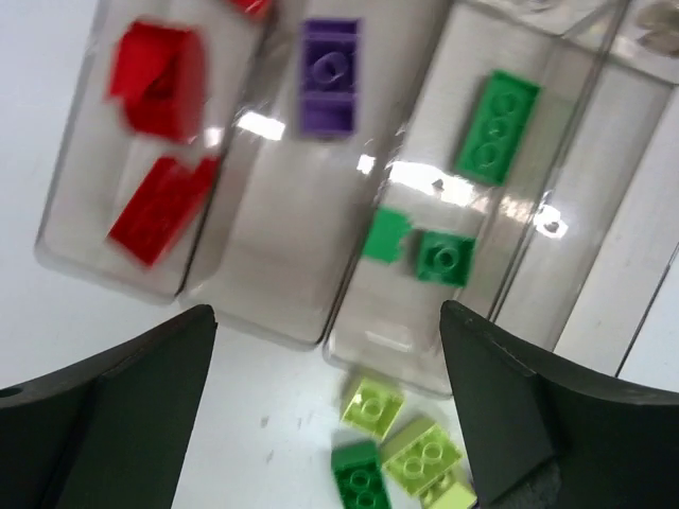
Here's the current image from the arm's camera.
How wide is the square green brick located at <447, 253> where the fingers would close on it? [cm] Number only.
3.3
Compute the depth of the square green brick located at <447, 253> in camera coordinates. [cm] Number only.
25.8
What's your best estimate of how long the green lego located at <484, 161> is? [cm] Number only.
6.6
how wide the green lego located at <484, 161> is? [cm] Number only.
3.3
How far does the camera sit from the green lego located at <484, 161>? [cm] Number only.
26.0
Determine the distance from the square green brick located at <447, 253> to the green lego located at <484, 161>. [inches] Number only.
2.5
